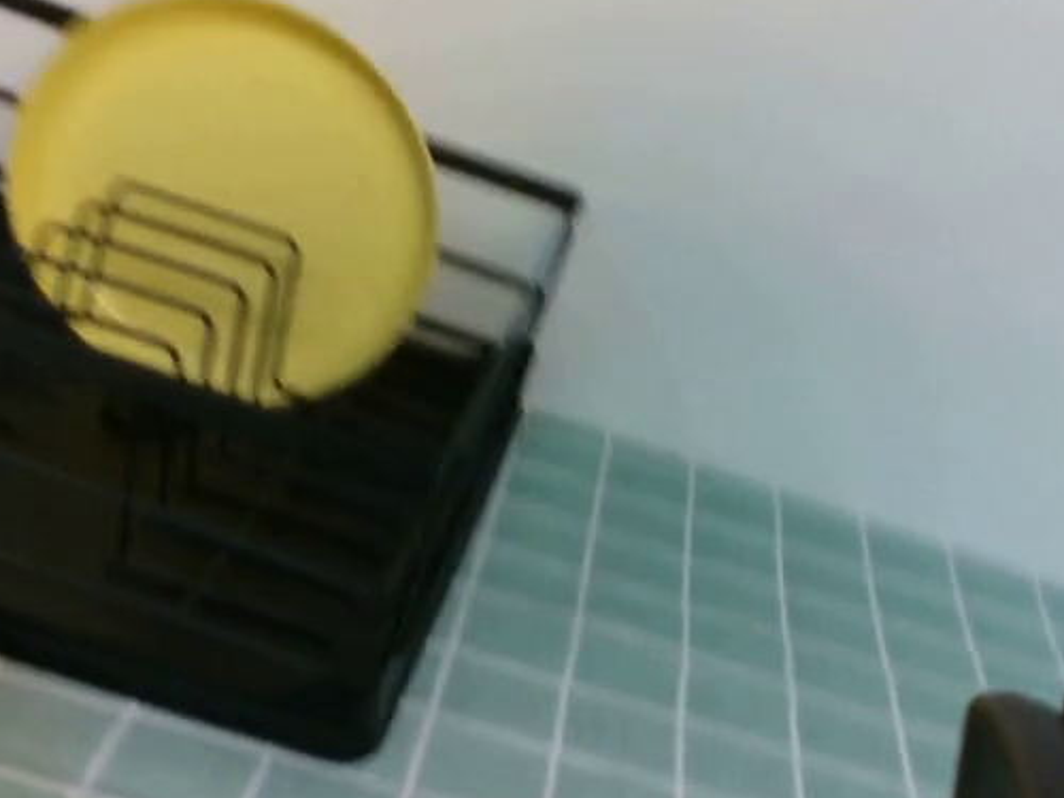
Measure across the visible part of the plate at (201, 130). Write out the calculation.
True span ~ 17.9 cm
Edge pixels: (18, 119), (434, 258)
Apparent span = sqrt((434 - 18)**2 + (258 - 119)**2) = 439 px
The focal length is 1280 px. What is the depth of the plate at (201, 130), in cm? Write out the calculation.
Distance = focal length * true span / apparent span = 1280 * 17.9 / 439 = 52.2 cm
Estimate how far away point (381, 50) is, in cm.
57.7
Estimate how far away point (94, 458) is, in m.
0.490
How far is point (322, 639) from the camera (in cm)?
44.4
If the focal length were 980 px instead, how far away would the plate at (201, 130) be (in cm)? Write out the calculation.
Distance = focal length * true span / apparent span = 980 * 17.9 / 439 = 40.0 cm
